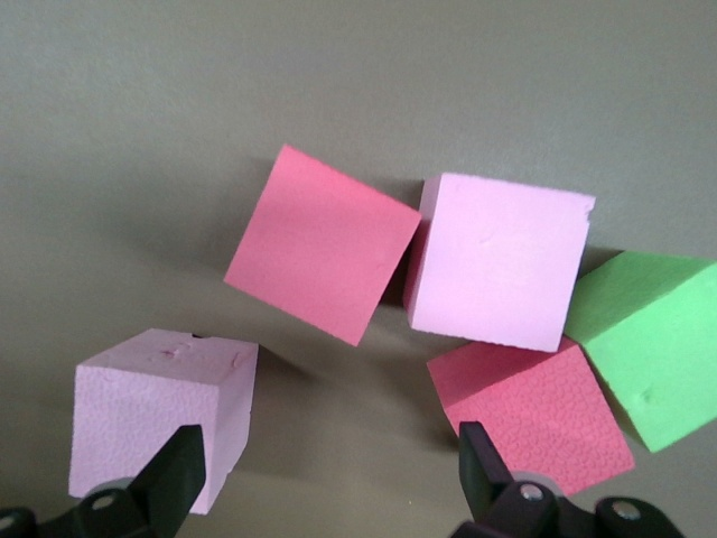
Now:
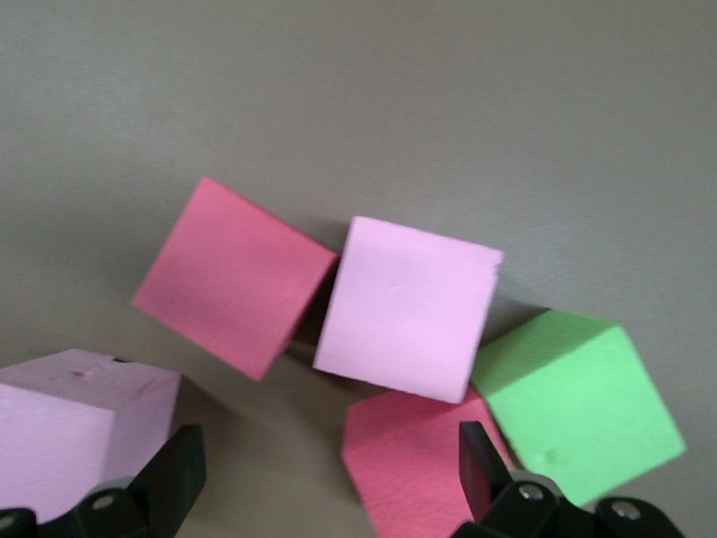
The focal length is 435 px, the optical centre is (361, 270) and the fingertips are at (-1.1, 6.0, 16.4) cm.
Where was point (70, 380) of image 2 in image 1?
[164, 359]
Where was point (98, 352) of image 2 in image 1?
[175, 330]
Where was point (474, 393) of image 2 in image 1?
[569, 341]
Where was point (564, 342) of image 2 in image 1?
[655, 283]
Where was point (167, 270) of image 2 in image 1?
[255, 244]
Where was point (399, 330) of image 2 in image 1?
[494, 284]
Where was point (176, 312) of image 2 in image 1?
[268, 285]
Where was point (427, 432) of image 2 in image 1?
[524, 382]
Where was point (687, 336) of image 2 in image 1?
out of view
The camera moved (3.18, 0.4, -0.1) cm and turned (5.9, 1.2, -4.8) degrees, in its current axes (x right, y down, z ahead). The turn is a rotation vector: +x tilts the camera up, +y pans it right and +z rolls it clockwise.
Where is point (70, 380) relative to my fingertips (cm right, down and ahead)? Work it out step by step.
Match in image 1: (164, 359)
Lens distortion: small
With the camera's turn undone = (164, 359) rotated by (-5.9, -1.2, 4.8) degrees = (139, 390)
Shift in x = 139 − 70 = 69 px
Pixels from centre = 139 − 361 = -222 px
Depth = (focal length × move right − pixels from centre × move ahead) / shift = (435 × 3.18 − (-222) × (-0.1)) / 69 = (1383.3 − 22.2) / 69 = 1361.1 / 69 = 19.7 cm
Right of the camera ≈ -13.4 cm
Down from the camera ≈ 5.0 cm
From the fingertips = (right, down, depth) − fingertips = (-13.4, 5.0, 19.7) − (-1.1, 6.0, 16.4) = (-12.3, -1.0, 3.3) cm
Would the fingertips close on that exact spot? no
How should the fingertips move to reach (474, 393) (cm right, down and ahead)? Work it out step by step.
Match in image 1: (569, 341)
Lens distortion: small
With the camera's turn undone = (569, 341) rotated by (-5.9, -1.2, 4.8) degrees = (554, 404)
Shift in x = 554 − 474 = 80 px
Pixels from centre = 554 − 361 = 193 px
Depth = (focal length × move right − pixels from centre × move ahead) / shift = (435 × 3.18 − 193 × (-0.1)) / 80 = (1383.3 − (-19.3)) / 80 = 1402.6 / 80 = 17.5 cm
Right of the camera = (x − centre x) × depth / focal length = (474 − 361) × 17.5 / 435 = 4.5 cm
Down from the camera = (y − centre y) × depth / focal length = (393 − 270) × 17.5 / 435 = 4.9 cm
From the fingertips = (right, down, depth) − fingertips = (4.5, 4.9, 17.5) − (-1.1, 6.0, 16.4) = (5.6, -1.1, 1.1) cm
Would the fingertips close on that exact spot? no
